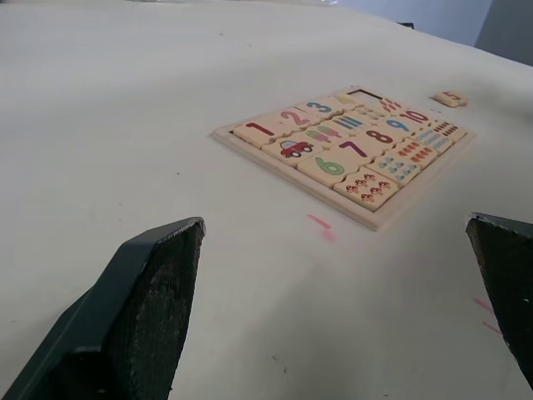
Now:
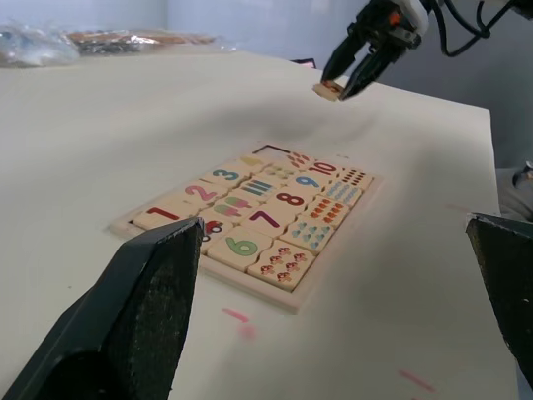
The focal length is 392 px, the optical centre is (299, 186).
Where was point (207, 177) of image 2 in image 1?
[301, 106]
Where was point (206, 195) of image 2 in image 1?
[299, 121]
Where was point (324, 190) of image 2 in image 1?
[414, 135]
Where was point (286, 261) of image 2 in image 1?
[370, 186]
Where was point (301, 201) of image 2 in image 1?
[390, 140]
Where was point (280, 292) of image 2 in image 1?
[362, 210]
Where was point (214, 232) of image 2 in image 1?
[304, 151]
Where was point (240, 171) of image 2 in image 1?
[333, 106]
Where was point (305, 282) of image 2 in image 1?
[387, 206]
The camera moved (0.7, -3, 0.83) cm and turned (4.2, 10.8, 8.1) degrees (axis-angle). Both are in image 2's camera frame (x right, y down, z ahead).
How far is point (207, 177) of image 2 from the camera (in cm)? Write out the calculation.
Same point in image 1: (301, 106)
Lens distortion: small
Corrected for the turn = (301, 106) rotated by (-4.2, -10.8, -8.1) degrees = (217, 140)
Disparity in y = 140 − 177 = -37 px
Pixels from centre = 140 − 186 = -46 px
Depth = (focal length × move down − pixels from centre × move ahead) / disparity = (392 × (-3) − (-46) × 0.83) / (-37) = (-1176 − (-38.18)) / (-37) = -1137.82 / (-37) = 30.8 cm
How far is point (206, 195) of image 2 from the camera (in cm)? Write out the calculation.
Same point in image 1: (299, 121)
Lens distortion: small
Corrected for the turn = (299, 121) rotated by (-4.2, -10.8, -8.1) degrees = (217, 155)
Disparity in y = 155 − 195 = -40 px
Pixels from centre = 155 − 186 = -31 px
Depth = (focal length × move down − pixels from centre × move ahead) / disparity = (392 × (-3) − (-31) × 0.83) / (-40) = (-1176 − (-25.73)) / (-40) = -1150.27 / (-40) = 28.8 cm
